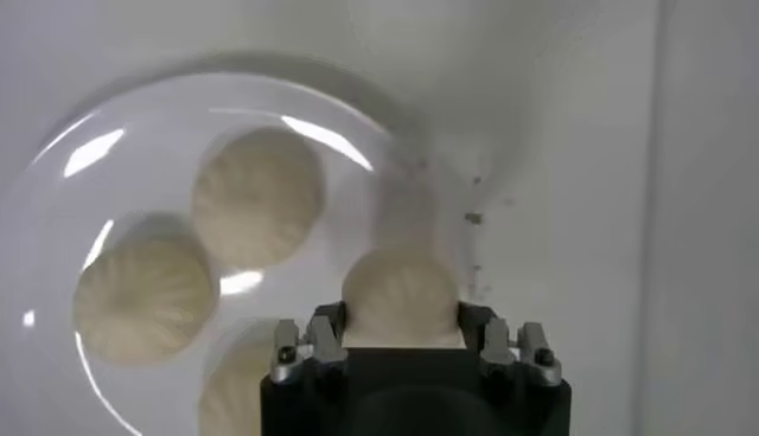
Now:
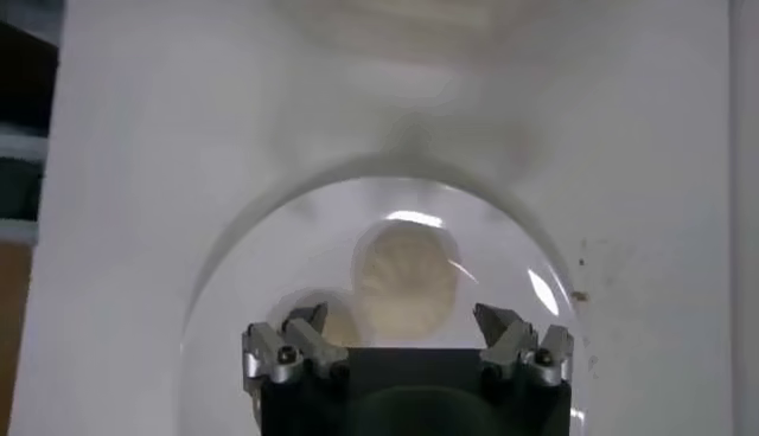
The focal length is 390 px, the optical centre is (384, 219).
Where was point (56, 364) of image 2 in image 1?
out of view
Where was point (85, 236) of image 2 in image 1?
out of view
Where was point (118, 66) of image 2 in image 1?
out of view
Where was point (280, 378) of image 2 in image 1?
on the gripper
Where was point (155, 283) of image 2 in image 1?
out of view
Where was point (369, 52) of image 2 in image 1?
out of view
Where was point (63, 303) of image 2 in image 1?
out of view
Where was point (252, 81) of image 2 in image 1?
out of view
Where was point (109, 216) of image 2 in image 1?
out of view
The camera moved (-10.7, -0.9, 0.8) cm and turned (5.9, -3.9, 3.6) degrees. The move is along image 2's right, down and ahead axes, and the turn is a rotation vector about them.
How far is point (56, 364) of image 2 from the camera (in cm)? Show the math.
Same point in image 1: out of view, so can't triangulate
Depth ≈ 28.2 cm
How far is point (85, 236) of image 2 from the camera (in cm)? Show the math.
Same point in image 1: out of view, so can't triangulate
Depth ≈ 29.0 cm
